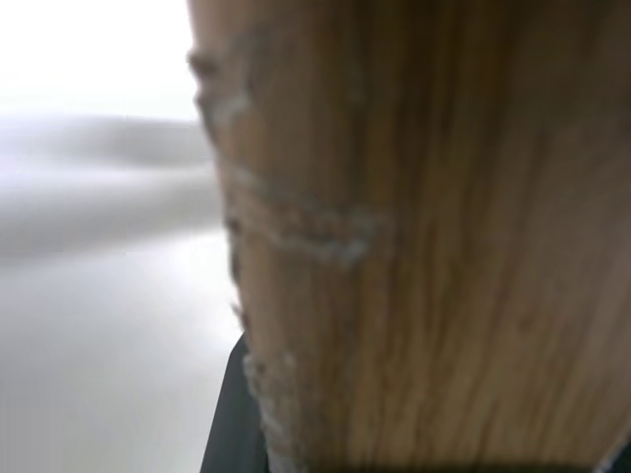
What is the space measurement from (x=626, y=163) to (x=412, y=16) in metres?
0.028

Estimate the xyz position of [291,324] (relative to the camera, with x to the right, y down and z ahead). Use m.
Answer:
(-0.004, 0.013, 0.057)

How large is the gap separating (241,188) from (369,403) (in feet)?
0.119

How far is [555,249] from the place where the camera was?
4.6 cm

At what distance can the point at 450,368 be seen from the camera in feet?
0.173

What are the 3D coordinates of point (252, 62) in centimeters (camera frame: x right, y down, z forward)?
(-0.7, -2.1, 4.6)

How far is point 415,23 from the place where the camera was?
0.130ft

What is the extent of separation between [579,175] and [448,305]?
0.021 metres

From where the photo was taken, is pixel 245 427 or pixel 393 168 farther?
pixel 245 427

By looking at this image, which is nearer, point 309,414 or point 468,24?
point 468,24

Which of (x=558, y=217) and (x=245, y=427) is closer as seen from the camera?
(x=558, y=217)

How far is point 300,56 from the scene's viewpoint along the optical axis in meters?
0.044

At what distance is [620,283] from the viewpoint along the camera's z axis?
0.047 metres

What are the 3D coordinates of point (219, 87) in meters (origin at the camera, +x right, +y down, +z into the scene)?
(-0.013, -0.020, 0.050)

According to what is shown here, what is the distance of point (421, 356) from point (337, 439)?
0.021 metres

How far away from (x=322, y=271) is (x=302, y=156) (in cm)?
1.5

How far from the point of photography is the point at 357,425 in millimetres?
59

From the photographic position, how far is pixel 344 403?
0.058 meters

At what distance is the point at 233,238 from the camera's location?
0.200ft

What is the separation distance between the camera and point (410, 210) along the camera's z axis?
4.7cm

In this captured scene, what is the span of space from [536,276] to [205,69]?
50 mm
